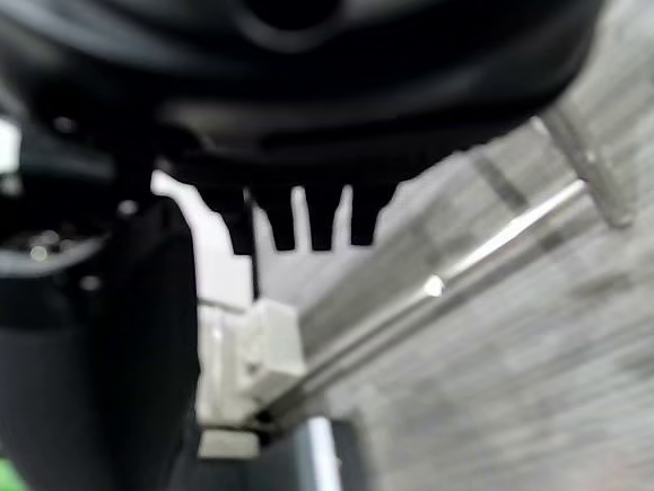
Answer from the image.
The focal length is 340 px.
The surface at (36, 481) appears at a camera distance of 6.9 cm.
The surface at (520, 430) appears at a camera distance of 63.2 cm.
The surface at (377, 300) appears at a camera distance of 94.2 cm.
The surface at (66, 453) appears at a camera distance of 6.4 cm.
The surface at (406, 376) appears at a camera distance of 82.2 cm.
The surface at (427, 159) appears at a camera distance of 7.8 cm.
